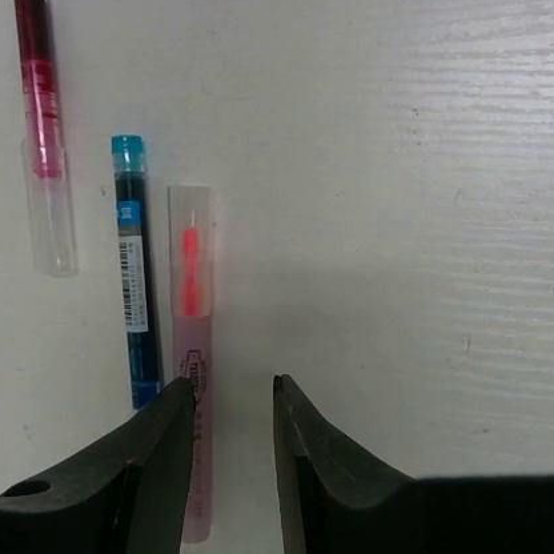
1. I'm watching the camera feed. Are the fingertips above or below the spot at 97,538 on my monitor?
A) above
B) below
A)
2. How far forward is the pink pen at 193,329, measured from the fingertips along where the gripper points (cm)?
2.2 cm
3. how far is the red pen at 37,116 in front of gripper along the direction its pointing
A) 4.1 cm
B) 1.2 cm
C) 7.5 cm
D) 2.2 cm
C)
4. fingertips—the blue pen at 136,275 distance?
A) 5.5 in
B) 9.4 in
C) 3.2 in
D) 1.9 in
D)
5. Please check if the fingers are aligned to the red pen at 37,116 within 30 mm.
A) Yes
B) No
B)
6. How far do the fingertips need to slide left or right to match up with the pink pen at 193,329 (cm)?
1.3 cm to the left
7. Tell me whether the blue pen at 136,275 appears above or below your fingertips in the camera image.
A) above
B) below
A)
